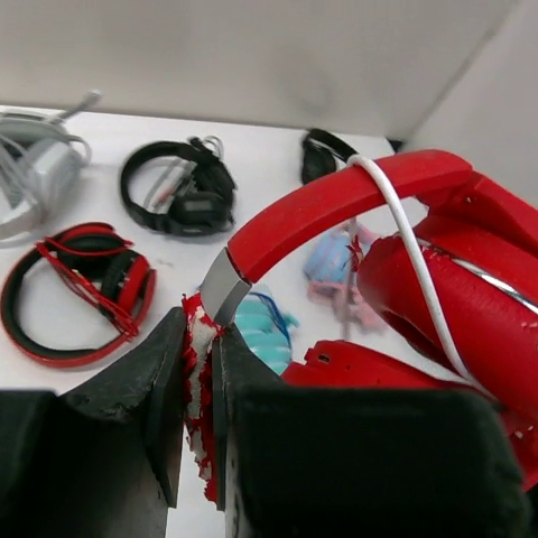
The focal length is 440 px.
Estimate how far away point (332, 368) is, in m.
0.142
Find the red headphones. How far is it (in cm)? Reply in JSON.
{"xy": [501, 260], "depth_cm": 11.9}
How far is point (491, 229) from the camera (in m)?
0.122
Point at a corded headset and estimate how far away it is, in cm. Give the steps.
Location: (33, 161)
Edge pixels: (2, 112), (27, 231)
Apparent size = √((27 - 2)² + (231 - 112)²) = 122 px
Physical size ≈ 16.5 cm
Distance from the camera = focal length × physical size / apparent size = 440 × 16.5 / 122 = 59.5 cm
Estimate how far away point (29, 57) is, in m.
0.648
